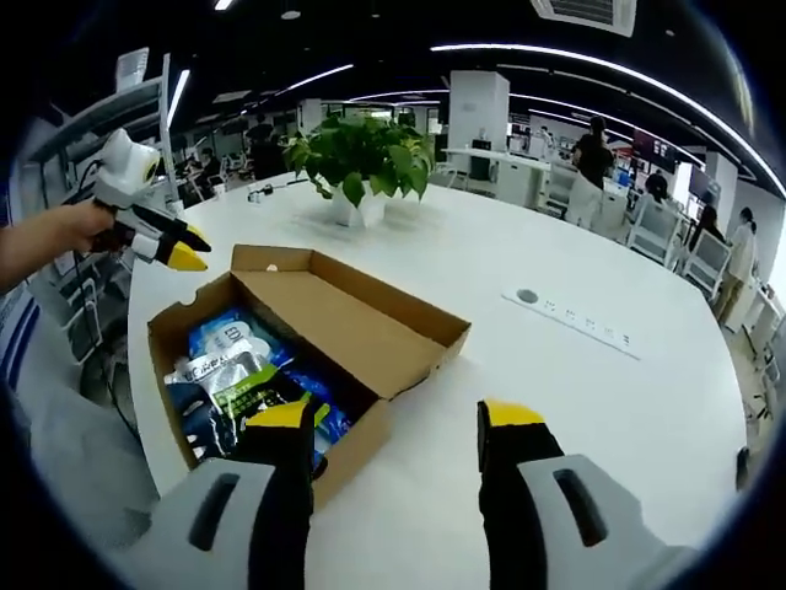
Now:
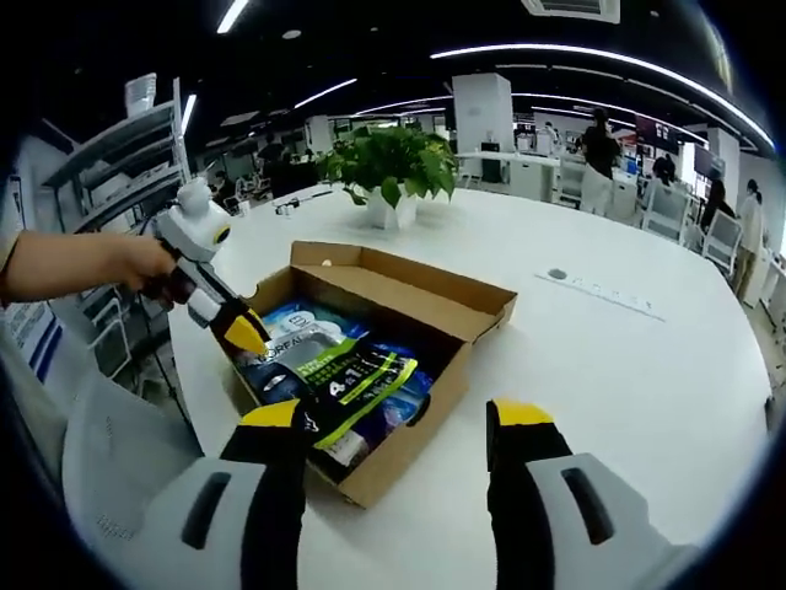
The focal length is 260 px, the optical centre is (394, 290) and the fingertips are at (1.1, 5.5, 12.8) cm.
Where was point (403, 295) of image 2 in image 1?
[348, 315]
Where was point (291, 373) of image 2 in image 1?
[209, 399]
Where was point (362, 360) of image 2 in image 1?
[277, 395]
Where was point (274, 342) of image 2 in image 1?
[204, 358]
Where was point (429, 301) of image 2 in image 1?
[376, 325]
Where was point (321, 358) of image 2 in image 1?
[239, 385]
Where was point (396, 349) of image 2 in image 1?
[312, 387]
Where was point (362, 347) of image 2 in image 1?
[280, 379]
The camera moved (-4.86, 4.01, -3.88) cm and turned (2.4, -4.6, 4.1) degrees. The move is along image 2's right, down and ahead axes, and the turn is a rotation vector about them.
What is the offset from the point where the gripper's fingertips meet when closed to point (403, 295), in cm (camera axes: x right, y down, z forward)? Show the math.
Same point in image 1: (348, 315)
Lens distortion: small
With the camera's turn undone = (348, 315) rotated by (-2.4, 4.6, -4.1) degrees = (371, 328)
Disparity in y = 328 - 295 = 33 px
Pixels from centre = 328 - 290 = 38 px
Depth = (focal length * move down - pixels from centre * move ahead) / disparity = (260 * 4.01 - 38 * (-3.88)) / 33 = (1042.6 - (-147.44)) / 33 = 1190.04 / 33 = 36.1 cm
Right of the camera = (x - centre x) * depth / focal length = (403 - 394) * 36.1 / 260 = 1.2 cm
Down from the camera = (y - centre y) * depth / focal length = (295 - 290) * 36.1 / 260 = 0.7 cm
Offset = (right, down, depth) - fingertips = (1.2, 0.7, 36.1) - (1.1, 5.5, 12.8) = (0.1, -4.8, 23.3) cm
Is that point where the fingertips would close? no
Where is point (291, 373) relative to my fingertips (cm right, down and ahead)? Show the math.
Same point in image 1: (209, 399)
Lens distortion: too large to triangulate
Depth ≈ 22.1 cm
Right of the camera ≈ -9.6 cm
Down from the camera ≈ 7.7 cm
Offset = (right, down, depth) - fingertips = (-9.6, 7.7, 22.1) - (1.1, 5.5, 12.8) = (-10.7, 2.2, 9.3) cm
Is that point where the fingertips would close? no
